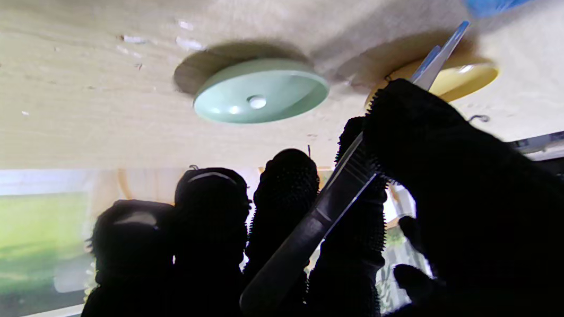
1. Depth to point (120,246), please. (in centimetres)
7.9cm
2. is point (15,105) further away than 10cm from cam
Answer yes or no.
yes
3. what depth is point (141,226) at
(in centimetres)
8.1cm
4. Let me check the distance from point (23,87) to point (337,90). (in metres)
0.237m
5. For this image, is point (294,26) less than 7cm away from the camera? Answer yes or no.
no
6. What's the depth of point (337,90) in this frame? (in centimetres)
26.7cm
